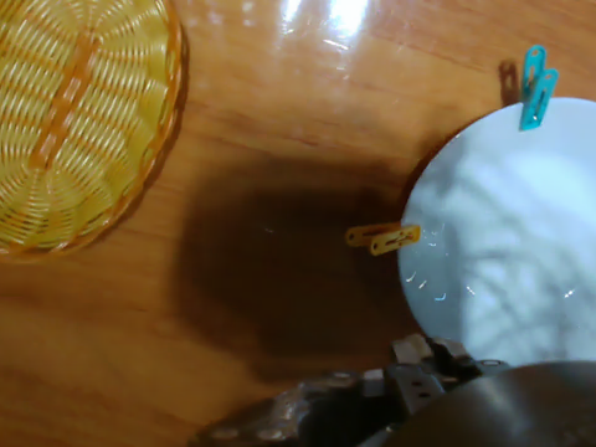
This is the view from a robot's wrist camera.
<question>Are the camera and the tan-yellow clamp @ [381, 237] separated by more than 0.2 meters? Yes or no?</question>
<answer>yes</answer>
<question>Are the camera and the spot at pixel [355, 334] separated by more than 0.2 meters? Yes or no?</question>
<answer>yes</answer>
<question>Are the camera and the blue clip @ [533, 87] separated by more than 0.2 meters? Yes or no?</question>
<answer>yes</answer>
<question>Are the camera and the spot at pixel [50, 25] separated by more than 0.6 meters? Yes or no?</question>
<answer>no</answer>
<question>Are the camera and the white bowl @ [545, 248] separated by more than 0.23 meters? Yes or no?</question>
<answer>yes</answer>
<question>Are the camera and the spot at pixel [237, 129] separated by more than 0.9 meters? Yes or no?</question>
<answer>no</answer>
